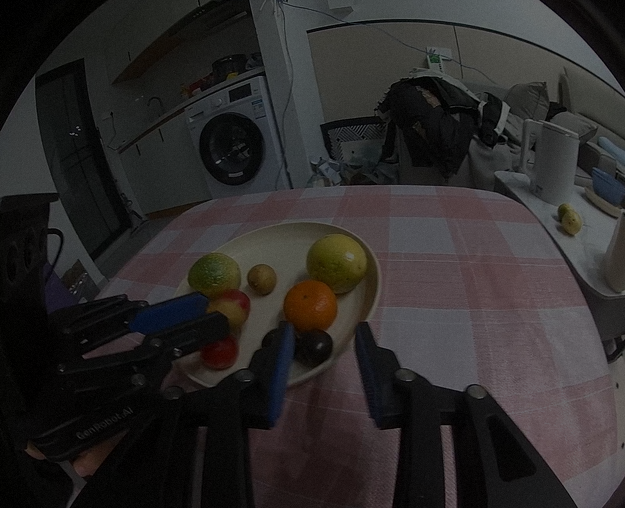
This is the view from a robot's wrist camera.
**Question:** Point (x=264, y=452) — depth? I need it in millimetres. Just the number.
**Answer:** 110

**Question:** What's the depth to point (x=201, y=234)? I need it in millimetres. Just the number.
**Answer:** 383

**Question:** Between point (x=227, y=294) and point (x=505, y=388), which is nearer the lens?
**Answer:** point (x=505, y=388)

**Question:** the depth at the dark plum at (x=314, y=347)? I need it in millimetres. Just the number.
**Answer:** 142

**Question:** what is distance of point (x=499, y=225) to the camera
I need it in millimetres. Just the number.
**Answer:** 238

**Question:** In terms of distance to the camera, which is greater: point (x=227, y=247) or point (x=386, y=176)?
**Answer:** point (x=386, y=176)

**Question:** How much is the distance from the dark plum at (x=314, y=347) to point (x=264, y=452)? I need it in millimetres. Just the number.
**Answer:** 78

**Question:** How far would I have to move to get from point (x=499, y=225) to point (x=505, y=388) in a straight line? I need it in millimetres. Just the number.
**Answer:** 215

